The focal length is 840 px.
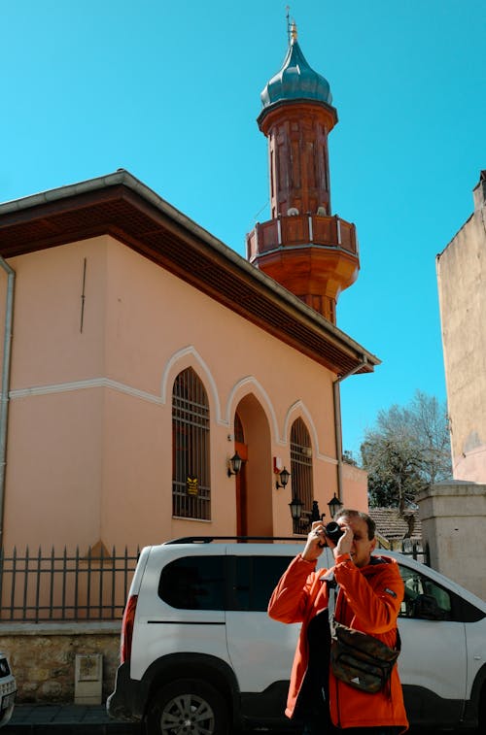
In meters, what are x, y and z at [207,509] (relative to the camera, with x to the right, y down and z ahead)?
(-0.56, 2.23, 13.13)

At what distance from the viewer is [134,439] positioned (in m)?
11.3

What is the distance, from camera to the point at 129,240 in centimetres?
1171

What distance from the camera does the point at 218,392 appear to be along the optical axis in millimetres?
13742

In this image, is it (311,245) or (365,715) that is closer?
(365,715)

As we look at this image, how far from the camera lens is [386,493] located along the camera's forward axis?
39688mm

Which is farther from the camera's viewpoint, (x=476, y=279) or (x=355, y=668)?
(x=476, y=279)

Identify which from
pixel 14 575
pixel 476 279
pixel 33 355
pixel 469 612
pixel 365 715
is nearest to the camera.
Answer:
pixel 365 715

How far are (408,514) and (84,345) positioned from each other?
2787cm

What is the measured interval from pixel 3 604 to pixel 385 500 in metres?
30.8

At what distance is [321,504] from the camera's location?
17359mm

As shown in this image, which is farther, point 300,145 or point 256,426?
point 300,145

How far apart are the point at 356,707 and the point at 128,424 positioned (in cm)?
817

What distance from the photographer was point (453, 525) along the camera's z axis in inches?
366

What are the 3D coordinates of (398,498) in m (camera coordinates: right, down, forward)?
(7.31, 6.19, 39.38)

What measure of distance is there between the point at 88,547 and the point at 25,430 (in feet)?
6.29

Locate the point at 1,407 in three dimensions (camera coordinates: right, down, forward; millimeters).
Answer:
(-3289, 543, 11375)

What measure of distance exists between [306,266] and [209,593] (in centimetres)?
1453

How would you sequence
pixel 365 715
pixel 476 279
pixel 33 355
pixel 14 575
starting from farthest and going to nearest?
pixel 476 279, pixel 33 355, pixel 14 575, pixel 365 715

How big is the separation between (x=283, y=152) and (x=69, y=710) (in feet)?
54.7

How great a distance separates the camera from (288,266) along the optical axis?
20.7 m

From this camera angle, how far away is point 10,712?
24.5 feet

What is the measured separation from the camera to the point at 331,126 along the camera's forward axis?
74.9 ft
